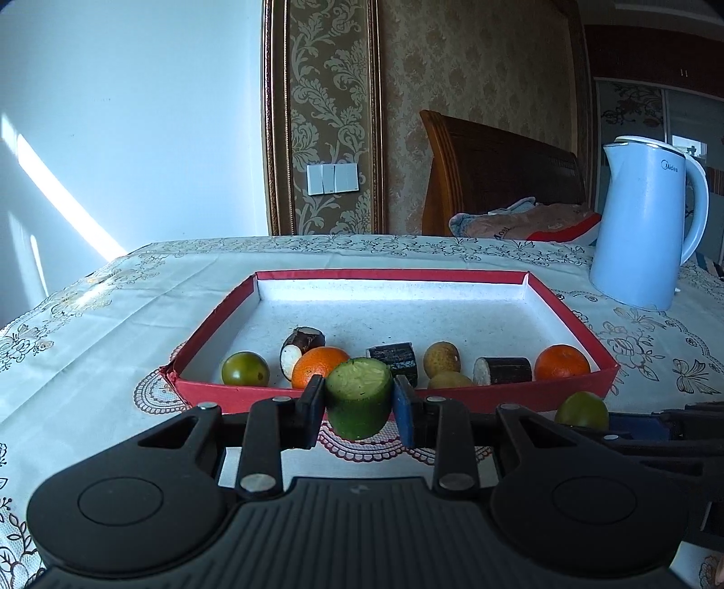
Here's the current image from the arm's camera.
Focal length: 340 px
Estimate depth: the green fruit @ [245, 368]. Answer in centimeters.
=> 22.1
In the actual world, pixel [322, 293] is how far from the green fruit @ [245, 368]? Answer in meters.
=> 0.168
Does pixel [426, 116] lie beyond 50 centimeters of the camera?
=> yes
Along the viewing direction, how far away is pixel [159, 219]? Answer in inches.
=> 31.0
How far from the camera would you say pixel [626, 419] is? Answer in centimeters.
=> 13.7
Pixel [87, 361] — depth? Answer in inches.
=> 10.2
